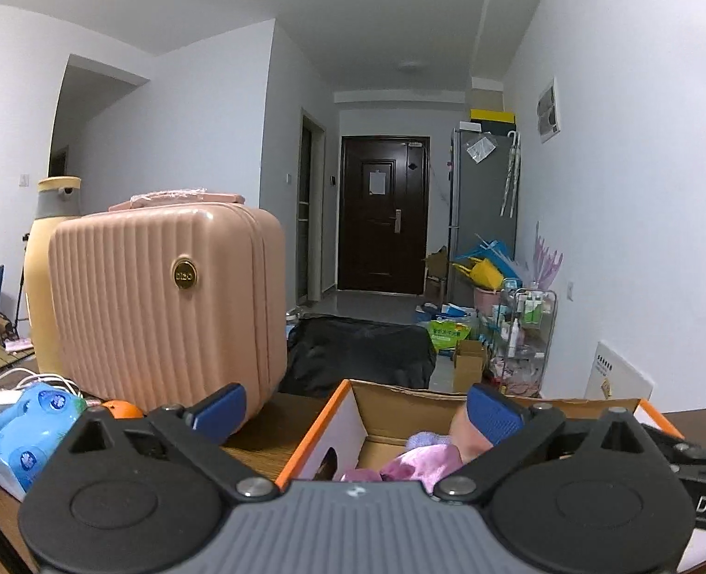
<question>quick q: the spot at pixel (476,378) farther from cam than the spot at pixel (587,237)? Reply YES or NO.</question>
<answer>YES</answer>
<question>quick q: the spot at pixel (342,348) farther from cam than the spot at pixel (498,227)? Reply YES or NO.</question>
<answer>NO</answer>
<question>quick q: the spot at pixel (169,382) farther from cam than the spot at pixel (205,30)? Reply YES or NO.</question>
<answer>NO</answer>
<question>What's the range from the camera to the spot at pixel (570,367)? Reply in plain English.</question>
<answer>Maybe 1.37 metres.</answer>
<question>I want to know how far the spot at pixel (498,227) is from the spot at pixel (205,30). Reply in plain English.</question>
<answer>It comes to 3.08 metres.</answer>
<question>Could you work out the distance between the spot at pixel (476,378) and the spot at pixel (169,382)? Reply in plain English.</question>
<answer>Roughly 1.82 metres.</answer>
